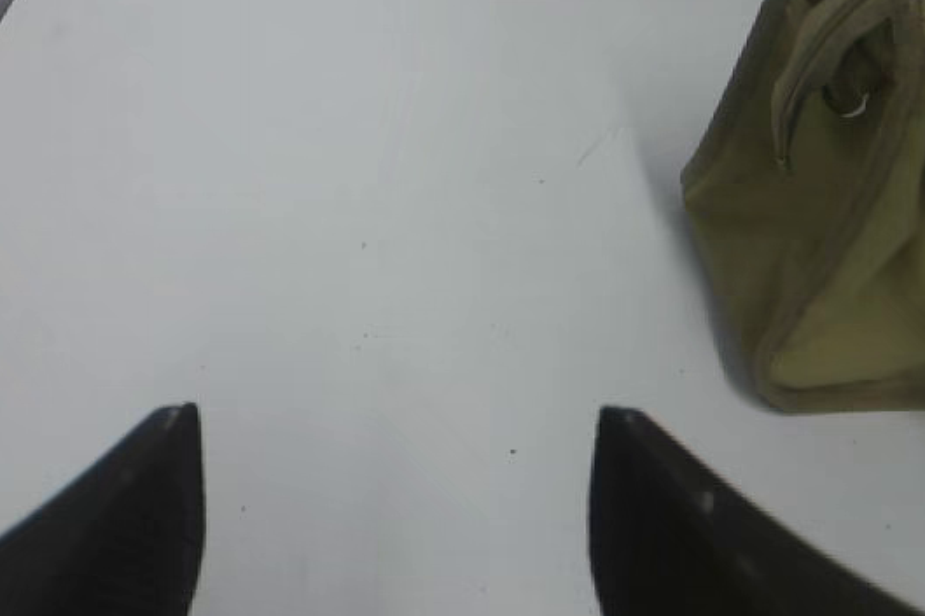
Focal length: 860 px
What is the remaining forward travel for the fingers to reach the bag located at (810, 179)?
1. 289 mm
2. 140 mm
1

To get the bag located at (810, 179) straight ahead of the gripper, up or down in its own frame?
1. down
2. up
1

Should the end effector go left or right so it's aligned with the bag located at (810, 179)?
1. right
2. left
1

